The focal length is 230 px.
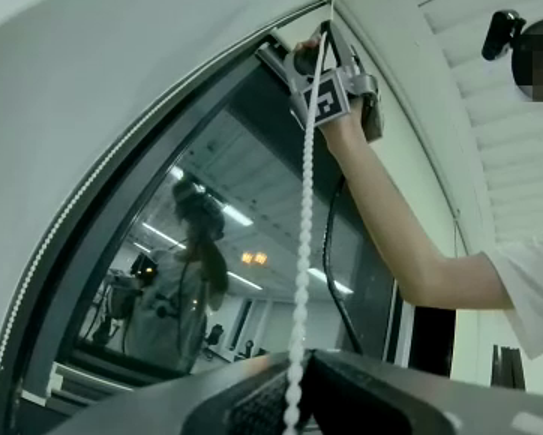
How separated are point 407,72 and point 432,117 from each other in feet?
0.987

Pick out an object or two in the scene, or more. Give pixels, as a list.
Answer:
- chain (303, 236)

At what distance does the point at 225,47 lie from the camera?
1.267ft

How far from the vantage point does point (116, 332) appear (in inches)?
9.69

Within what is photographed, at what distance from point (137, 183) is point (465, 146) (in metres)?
1.699

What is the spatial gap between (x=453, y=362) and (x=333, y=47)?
1.575 m

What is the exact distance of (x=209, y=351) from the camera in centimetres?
29.6

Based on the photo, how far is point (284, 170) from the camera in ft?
1.527

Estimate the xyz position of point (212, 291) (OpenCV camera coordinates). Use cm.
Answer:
(-8.9, 10.7, 32.0)

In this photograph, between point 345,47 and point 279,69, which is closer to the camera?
point 345,47

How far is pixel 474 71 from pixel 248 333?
1690 millimetres

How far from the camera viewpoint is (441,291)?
0.808 ft

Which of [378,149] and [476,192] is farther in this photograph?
[476,192]

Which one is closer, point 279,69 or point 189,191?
point 189,191

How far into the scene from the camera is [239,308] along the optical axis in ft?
1.107

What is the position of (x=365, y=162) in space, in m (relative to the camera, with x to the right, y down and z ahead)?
(0.124, -0.076, 0.285)

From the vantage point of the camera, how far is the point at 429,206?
999 millimetres

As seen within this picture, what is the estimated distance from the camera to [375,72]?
2.957ft
